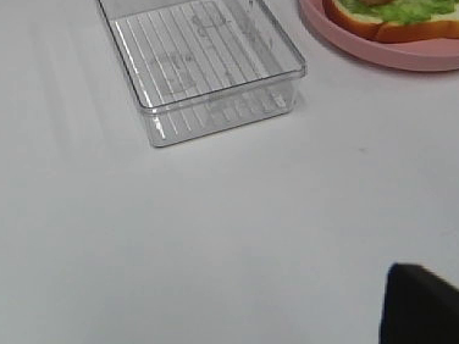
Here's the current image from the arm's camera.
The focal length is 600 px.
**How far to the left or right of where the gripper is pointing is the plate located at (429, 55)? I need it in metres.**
0.207 m to the right

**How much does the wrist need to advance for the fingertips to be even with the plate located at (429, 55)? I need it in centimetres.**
38.3 cm

